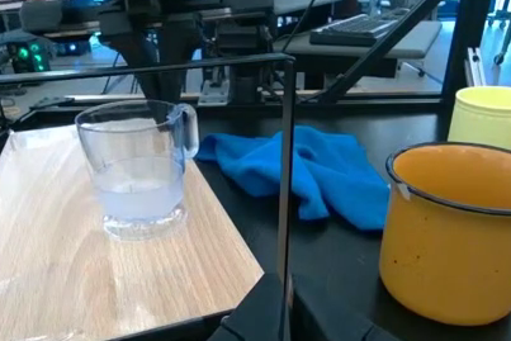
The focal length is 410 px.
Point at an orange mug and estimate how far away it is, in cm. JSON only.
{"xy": [505, 212], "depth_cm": 23.2}
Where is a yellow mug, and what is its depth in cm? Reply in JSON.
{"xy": [502, 113], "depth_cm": 41.2}
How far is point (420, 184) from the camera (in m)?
0.319
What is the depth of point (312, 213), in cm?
40.4
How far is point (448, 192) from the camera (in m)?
0.320
